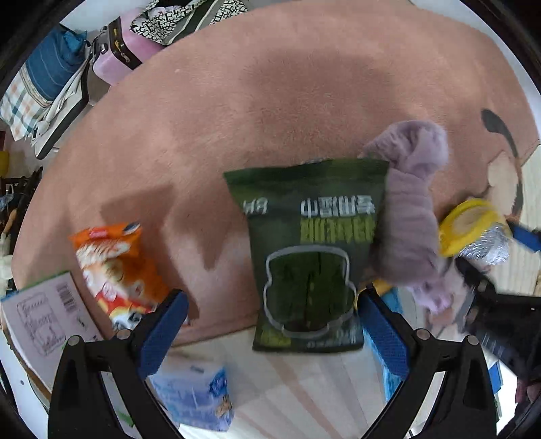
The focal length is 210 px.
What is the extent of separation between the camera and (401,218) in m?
0.091

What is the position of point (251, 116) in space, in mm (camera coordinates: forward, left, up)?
(116, 13, 71)

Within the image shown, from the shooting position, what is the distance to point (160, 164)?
4.76 inches

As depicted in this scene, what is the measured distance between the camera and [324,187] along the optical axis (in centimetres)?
8.9

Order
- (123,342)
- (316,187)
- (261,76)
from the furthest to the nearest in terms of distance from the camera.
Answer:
1. (261,76)
2. (316,187)
3. (123,342)

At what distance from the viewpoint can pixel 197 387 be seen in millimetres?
122

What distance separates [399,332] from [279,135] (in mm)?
122

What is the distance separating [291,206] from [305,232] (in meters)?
0.013

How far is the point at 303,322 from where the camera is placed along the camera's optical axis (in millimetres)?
101

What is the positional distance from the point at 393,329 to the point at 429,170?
3.20 inches

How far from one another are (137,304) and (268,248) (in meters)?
0.089

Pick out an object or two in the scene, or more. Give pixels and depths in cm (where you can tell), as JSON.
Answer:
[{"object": "crumpled lilac cloth", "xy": [409, 216], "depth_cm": 8.9}, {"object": "pink rug", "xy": [271, 101], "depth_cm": 11.4}, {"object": "dark green snack bag", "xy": [304, 257], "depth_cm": 9.2}, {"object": "printed box", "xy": [44, 317]}, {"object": "blue tissue pack", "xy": [196, 395], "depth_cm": 11.8}, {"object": "pink suitcase", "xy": [115, 51]}]

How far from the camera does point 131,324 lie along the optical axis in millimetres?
104

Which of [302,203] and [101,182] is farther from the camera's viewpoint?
[101,182]

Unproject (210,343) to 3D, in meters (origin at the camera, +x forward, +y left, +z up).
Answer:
(0.142, 0.049, -0.091)

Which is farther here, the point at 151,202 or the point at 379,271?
the point at 151,202

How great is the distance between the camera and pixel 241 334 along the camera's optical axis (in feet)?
0.457

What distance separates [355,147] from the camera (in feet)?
0.386
